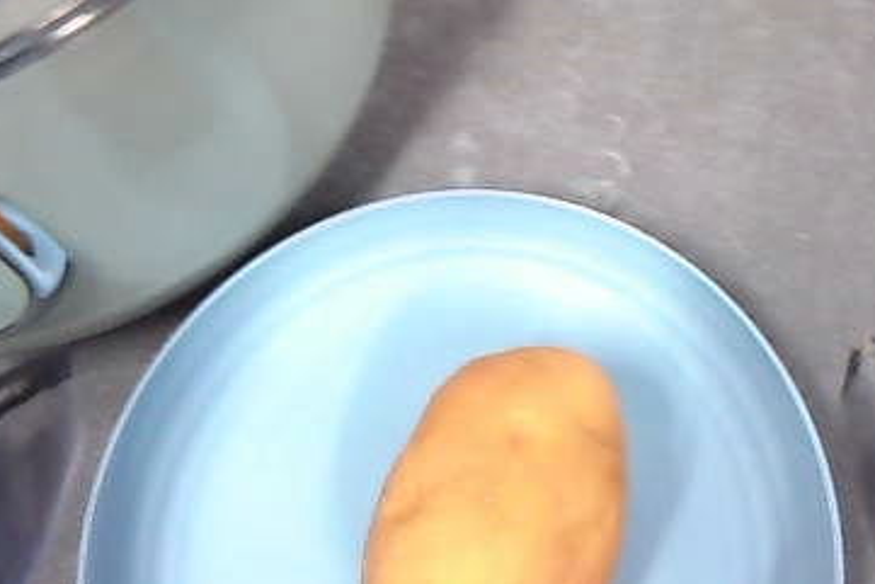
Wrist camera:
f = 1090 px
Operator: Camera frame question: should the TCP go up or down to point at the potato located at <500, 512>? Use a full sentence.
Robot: For the fingers to point right at the potato located at <500, 512>, the wrist-cam view says move down.
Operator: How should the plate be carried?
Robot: Keep it level, gripping the rim.
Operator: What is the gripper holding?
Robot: No gripper can be clearly seen holding anything in this view.
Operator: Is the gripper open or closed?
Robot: It can't be told from this view, as the gripper's jaws aren't clearly visible.
